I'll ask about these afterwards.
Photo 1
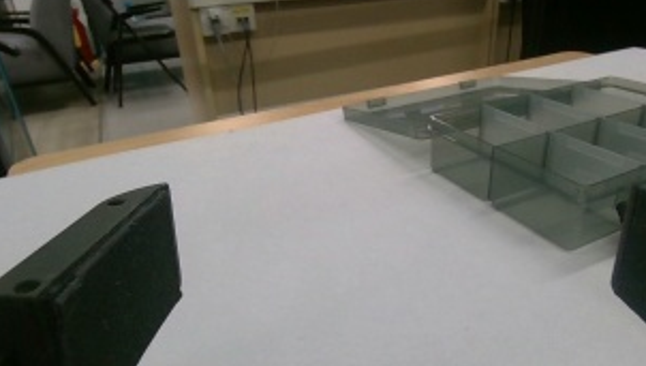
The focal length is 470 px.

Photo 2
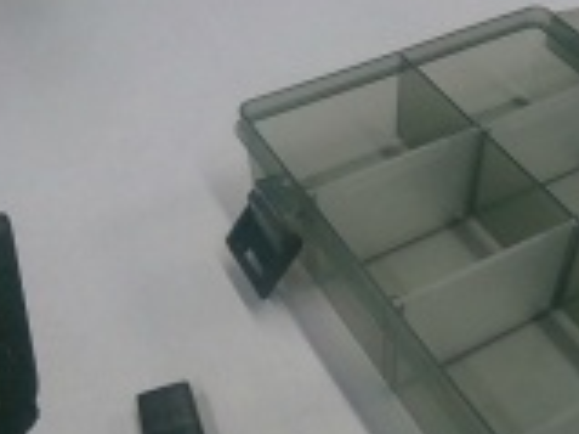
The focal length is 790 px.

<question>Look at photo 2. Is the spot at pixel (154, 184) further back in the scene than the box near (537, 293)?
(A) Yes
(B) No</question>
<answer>(A) Yes</answer>
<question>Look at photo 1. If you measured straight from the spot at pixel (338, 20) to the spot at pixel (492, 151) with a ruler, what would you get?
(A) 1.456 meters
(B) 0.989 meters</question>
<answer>(A) 1.456 meters</answer>
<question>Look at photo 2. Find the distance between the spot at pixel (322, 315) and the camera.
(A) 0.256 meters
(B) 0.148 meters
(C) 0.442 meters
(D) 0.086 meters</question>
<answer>(A) 0.256 meters</answer>
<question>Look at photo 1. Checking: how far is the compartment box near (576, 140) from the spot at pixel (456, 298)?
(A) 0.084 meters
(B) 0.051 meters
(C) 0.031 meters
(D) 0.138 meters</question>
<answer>(D) 0.138 meters</answer>
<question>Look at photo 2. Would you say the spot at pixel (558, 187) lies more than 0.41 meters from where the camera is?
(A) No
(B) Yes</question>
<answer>(A) No</answer>
